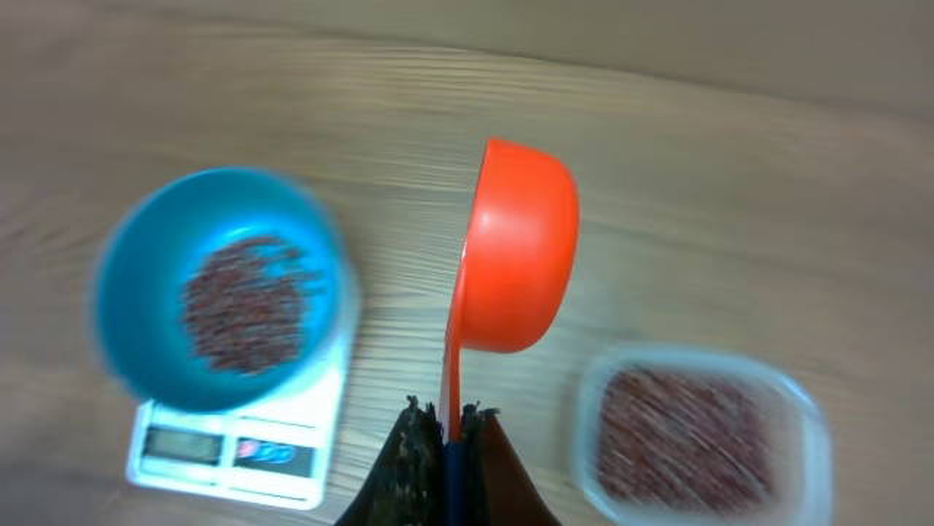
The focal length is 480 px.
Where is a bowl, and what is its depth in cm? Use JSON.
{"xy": [225, 205], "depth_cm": 36.4}
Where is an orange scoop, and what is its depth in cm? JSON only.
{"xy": [520, 240], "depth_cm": 11.1}
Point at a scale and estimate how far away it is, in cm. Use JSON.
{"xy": [248, 453], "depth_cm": 36.4}
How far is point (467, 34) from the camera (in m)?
0.48
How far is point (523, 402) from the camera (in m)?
0.39
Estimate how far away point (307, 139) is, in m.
0.45
